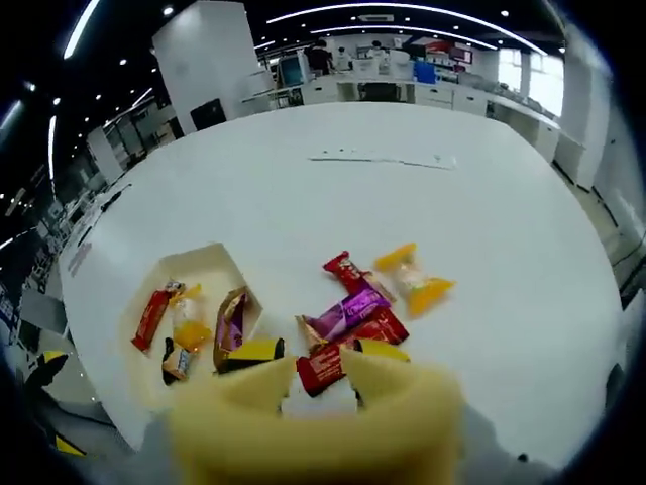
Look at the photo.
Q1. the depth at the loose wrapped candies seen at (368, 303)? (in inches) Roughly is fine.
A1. Approx. 7 in.

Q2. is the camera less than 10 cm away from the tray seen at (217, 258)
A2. No.

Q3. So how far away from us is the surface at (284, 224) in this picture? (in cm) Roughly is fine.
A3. Approx. 28 cm.

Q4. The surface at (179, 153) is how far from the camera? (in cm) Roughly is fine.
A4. Approx. 75 cm.

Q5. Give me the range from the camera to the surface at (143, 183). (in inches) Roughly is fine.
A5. Approx. 24 in.

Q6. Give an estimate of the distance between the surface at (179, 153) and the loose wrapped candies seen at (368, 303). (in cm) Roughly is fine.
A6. Approx. 102 cm.

